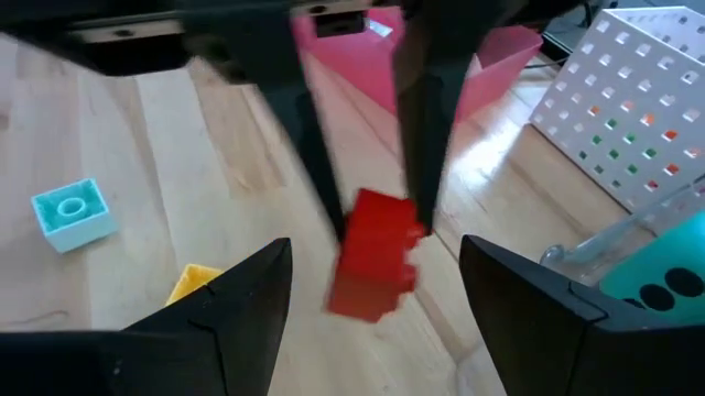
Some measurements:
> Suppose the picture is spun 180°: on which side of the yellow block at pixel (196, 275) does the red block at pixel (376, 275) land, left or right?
left
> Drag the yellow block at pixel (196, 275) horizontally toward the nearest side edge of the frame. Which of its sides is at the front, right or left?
left
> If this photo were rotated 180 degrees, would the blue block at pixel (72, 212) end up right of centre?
yes
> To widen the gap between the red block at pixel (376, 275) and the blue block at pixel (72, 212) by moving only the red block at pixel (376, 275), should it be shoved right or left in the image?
right
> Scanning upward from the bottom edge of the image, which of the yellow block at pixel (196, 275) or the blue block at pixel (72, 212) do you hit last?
the blue block
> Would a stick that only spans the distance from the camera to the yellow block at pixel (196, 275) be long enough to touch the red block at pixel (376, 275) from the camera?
yes
